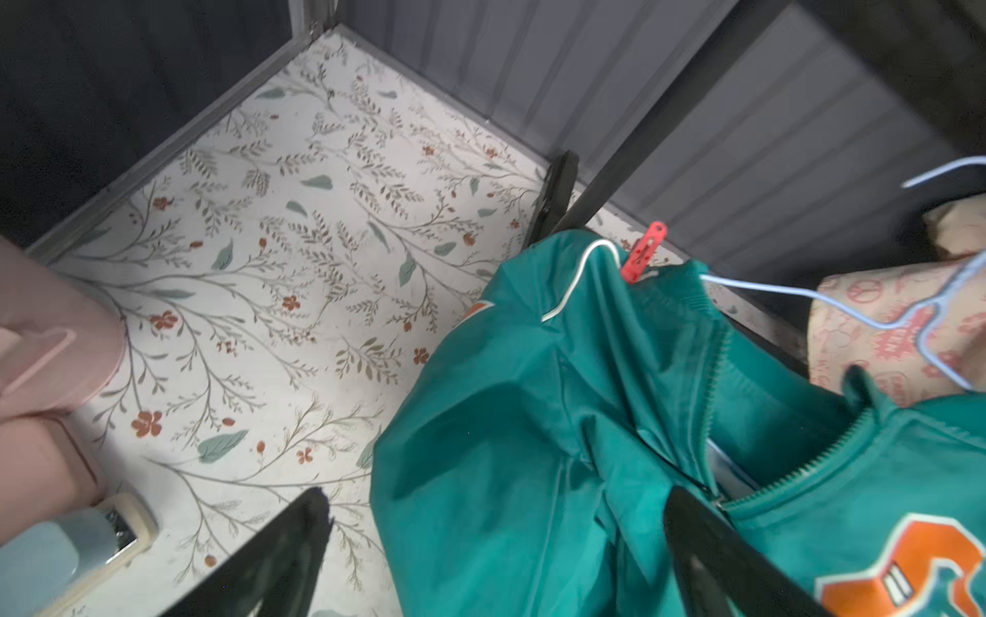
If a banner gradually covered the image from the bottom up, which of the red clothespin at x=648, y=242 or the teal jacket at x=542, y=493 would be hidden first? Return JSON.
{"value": "the teal jacket"}
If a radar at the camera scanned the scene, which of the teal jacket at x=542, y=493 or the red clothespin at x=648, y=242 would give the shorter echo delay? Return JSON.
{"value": "the teal jacket"}
